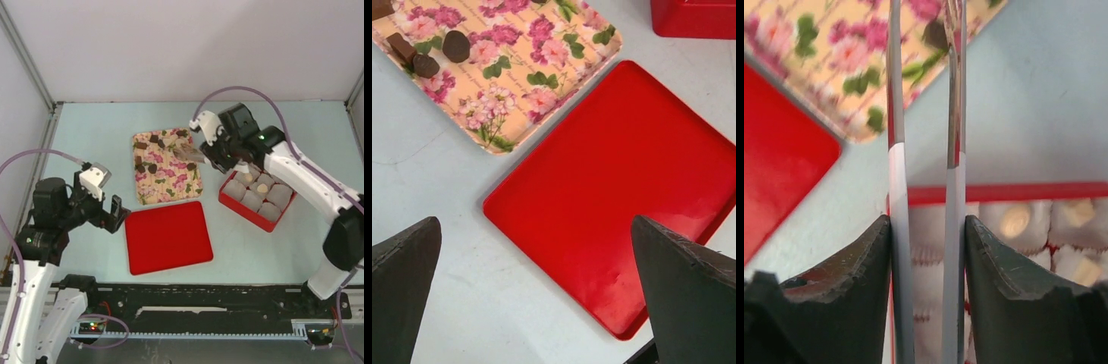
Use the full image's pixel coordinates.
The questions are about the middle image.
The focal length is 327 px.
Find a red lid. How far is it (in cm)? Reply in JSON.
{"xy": [627, 190], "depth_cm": 35.7}
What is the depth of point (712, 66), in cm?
39.8
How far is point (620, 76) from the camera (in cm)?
38.5
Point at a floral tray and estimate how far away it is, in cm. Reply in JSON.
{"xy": [521, 46], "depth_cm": 38.6}
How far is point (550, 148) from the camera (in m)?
0.362
